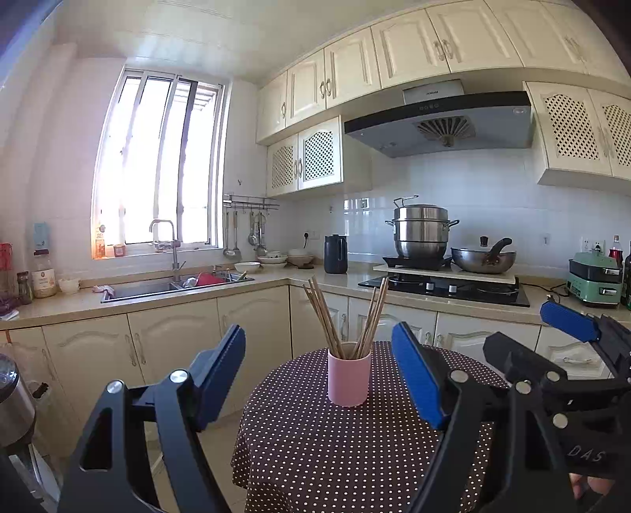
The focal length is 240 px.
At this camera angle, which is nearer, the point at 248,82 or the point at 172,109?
the point at 172,109

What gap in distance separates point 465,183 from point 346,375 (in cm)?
124.7

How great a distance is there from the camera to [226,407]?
3.400ft

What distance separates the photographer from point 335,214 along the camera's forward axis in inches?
70.43

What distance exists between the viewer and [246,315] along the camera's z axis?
1.129 m

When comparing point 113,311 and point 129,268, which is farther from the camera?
point 129,268

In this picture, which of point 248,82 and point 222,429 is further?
point 248,82

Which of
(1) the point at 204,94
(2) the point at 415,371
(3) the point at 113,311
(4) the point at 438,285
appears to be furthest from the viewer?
(1) the point at 204,94

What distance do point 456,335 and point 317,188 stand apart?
3.903 feet

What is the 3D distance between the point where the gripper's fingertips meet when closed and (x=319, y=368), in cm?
47.4

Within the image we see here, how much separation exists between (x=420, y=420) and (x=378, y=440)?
91mm

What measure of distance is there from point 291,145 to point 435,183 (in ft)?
3.324

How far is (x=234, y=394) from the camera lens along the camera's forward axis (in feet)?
3.539

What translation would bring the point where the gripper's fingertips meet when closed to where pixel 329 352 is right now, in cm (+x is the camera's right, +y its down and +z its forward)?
(2.3, 12.9, 30.0)

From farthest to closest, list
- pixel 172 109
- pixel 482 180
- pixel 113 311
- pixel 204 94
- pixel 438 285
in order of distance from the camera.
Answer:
1. pixel 204 94
2. pixel 172 109
3. pixel 482 180
4. pixel 438 285
5. pixel 113 311

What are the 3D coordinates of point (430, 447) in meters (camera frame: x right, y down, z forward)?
(0.175, 0.285, 0.266)

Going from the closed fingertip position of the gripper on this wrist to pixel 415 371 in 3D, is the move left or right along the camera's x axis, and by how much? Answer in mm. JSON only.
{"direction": "right", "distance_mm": 39}

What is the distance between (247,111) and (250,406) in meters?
1.964

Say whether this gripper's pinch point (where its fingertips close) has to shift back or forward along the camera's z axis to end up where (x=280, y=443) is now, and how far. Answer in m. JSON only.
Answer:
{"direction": "forward", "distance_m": 0.174}

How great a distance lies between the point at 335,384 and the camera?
0.411 metres

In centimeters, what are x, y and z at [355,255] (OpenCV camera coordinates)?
(27.3, -6.0, 171.4)

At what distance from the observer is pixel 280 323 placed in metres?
1.290

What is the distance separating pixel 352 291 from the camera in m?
1.031

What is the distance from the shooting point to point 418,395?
3.04 inches

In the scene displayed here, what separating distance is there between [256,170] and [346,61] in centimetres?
104.2

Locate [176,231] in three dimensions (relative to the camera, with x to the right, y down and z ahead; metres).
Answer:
(-0.945, -0.220, 1.418)

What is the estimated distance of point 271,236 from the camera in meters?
1.878
